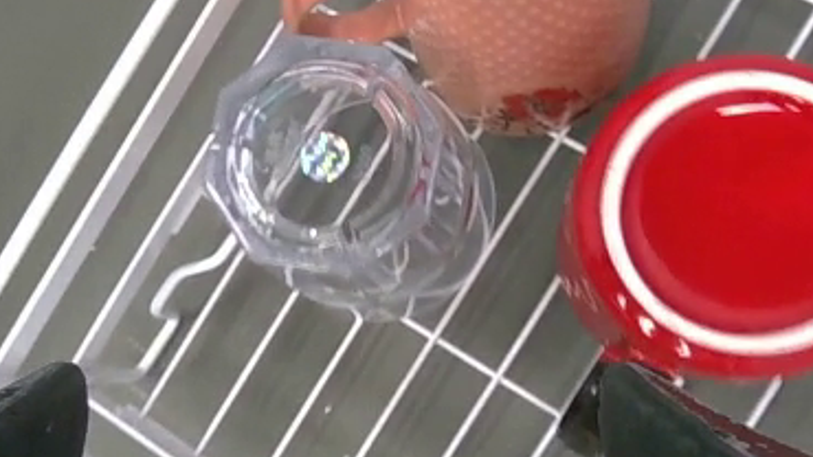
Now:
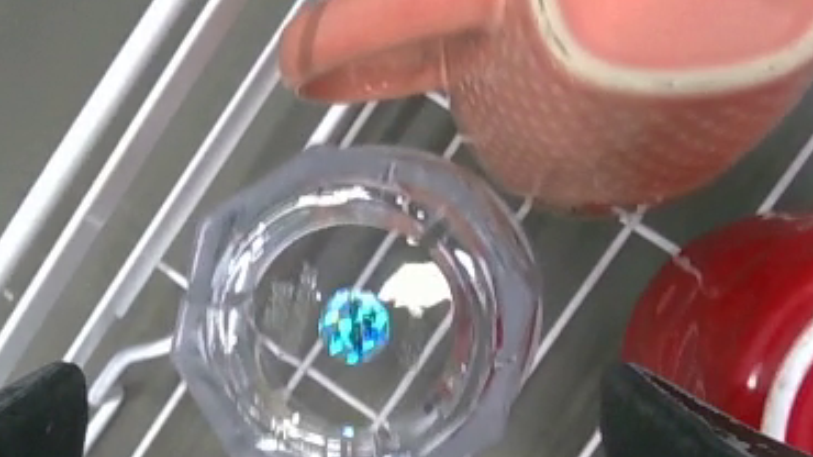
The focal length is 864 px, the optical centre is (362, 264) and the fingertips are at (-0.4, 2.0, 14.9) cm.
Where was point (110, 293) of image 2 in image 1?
[165, 213]
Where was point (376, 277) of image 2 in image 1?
[338, 124]
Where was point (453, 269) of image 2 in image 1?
[388, 110]
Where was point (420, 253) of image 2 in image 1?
[366, 105]
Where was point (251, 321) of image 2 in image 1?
[256, 158]
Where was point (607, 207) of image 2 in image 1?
[522, 102]
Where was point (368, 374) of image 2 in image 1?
[332, 190]
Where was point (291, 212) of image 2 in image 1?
[279, 81]
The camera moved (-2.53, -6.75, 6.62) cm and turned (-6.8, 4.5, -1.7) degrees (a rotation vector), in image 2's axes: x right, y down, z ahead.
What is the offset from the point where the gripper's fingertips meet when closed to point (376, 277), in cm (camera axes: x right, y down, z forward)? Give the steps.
In image 1: (338, 124)
Lens distortion: small
Corrected for the turn = (338, 124) rotated by (6.8, -4.5, 1.7) degrees = (274, 13)
Parallax in y = 13 - 277 = -264 px
Pixels from centre = 13 - 264 = -251 px
Depth = (focal length * move down - pixels from centre * move ahead) / parallax = (864 * (-6.75) - (-251) * 6.62) / (-264) = (-5832 - (-1661.62)) / (-264) = -4170.38 / (-264) = 15.8 cm
Right of the camera = (x - centre x) * depth / focal length = (376 - 362) * 15.8 / 864 = 0.3 cm
Down from the camera = (y - centre y) * depth / focal length = (277 - 264) * 15.8 / 864 = 0.2 cm
Offset = (right, down, depth) - fingertips = (0.3, 0.2, 15.8) - (-0.4, 2.0, 14.9) = (0.7, -1.8, 0.9) cm
If I closed now, would that point be between the fingertips? no
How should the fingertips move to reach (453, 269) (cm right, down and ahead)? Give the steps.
In image 1: (388, 110)
Lens distortion: small
Corrected for the turn = (388, 110) rotated by (6.8, -4.5, 1.7) degrees = (326, 1)
Parallax in y = 1 - 269 = -268 px
Pixels from centre = 1 - 264 = -263 px
Depth = (focal length * move down - pixels from centre * move ahead) / parallax = (864 * (-6.75) - (-263) * 6.62) / (-268) = (-5832 - (-1741.06)) / (-268) = -4090.94 / (-268) = 15.3 cm
Right of the camera = (x - centre x) * depth / focal length = (453 - 362) * 15.3 / 864 = 1.6 cm
Down from the camera = (y - centre y) * depth / focal length = (269 - 264) * 15.3 / 864 = 0.1 cm
Offset = (right, down, depth) - fingertips = (1.6, 0.1, 15.3) - (-0.4, 2.0, 14.9) = (2.0, -1.9, 0.4) cm
If I closed now, would that point be between the fingertips? no
